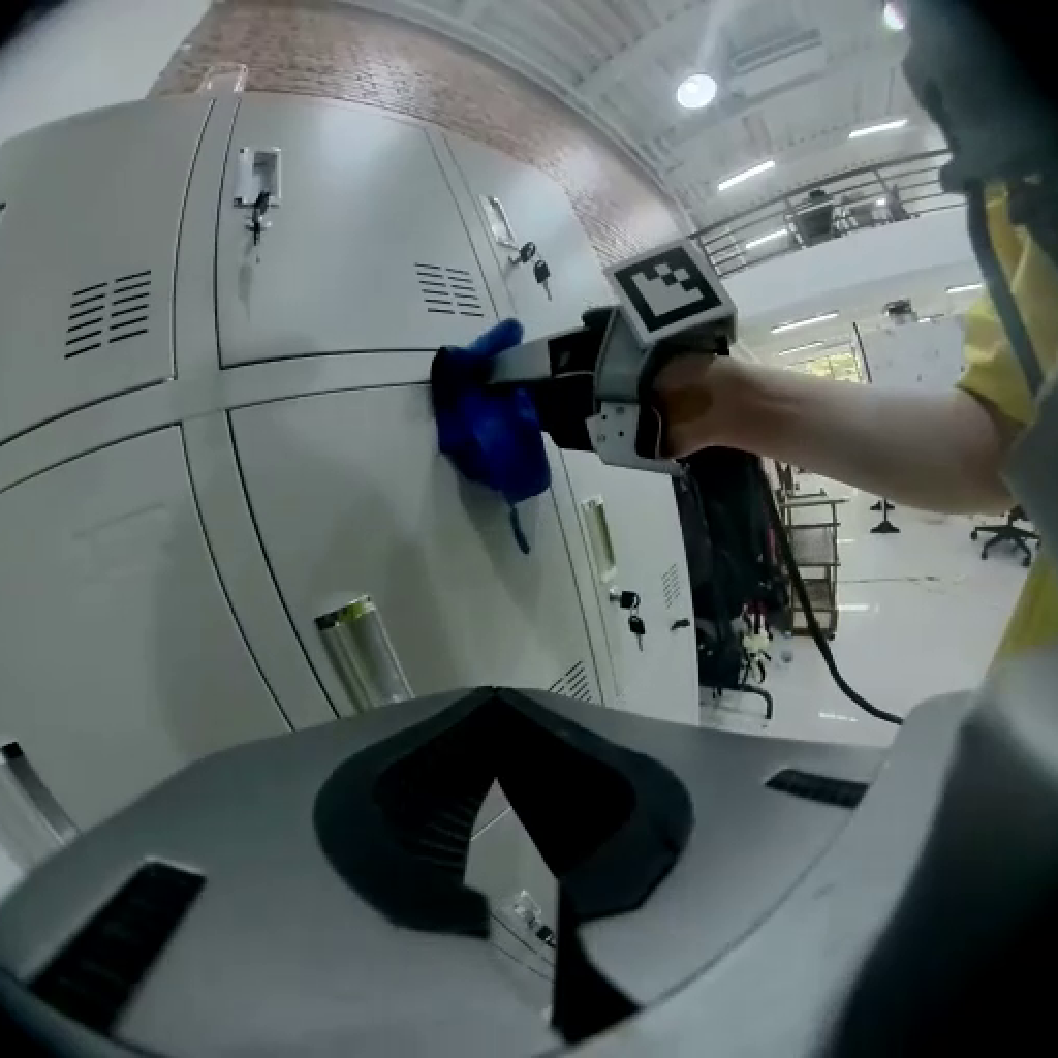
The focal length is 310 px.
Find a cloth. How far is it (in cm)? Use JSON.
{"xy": [490, 434], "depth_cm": 24.7}
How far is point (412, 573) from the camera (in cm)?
22.8
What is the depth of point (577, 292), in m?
0.393
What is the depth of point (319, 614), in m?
0.186
